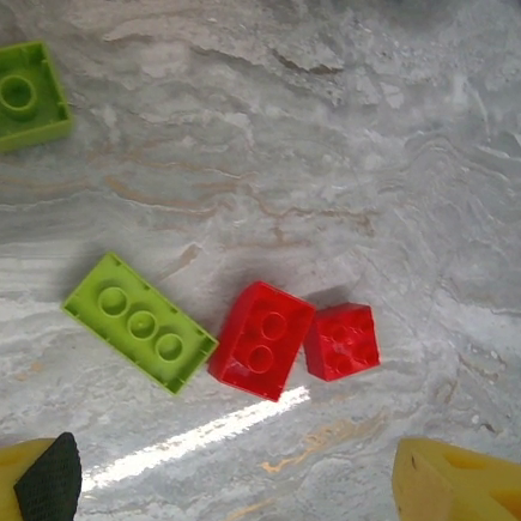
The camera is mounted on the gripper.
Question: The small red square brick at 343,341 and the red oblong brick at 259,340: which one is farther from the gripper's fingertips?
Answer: the small red square brick

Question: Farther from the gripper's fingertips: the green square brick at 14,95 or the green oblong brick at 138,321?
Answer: the green square brick

